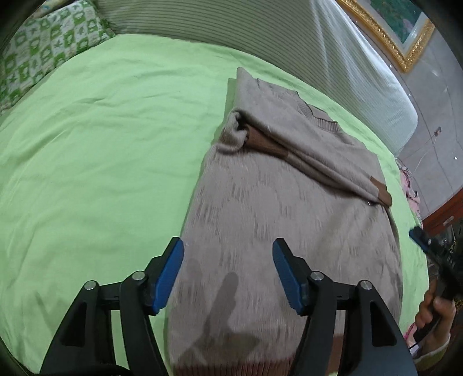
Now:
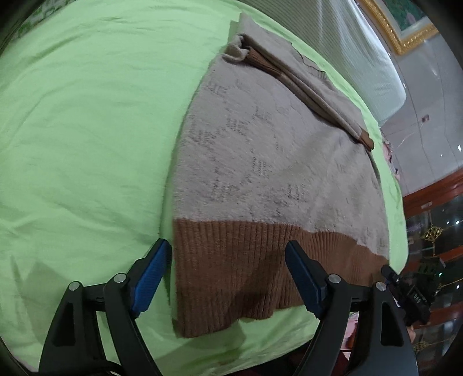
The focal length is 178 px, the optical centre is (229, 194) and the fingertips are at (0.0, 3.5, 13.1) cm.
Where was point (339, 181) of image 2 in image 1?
[349, 269]
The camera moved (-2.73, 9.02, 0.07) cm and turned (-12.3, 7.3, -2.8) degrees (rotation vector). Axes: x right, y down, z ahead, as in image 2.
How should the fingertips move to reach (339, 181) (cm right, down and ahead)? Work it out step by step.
Match in image 1: (349, 269)
Lens distortion: too large to triangulate
Depth by eye: about 21.9 cm
Right of the camera: about 15.8 cm
Down from the camera: about -1.9 cm
Offset = (right, down, depth) - fingertips = (15.8, -1.9, 21.9) - (0.0, 3.5, 13.1) = (15.8, -5.4, 8.8) cm
Would closing now pinch that exact spot? no
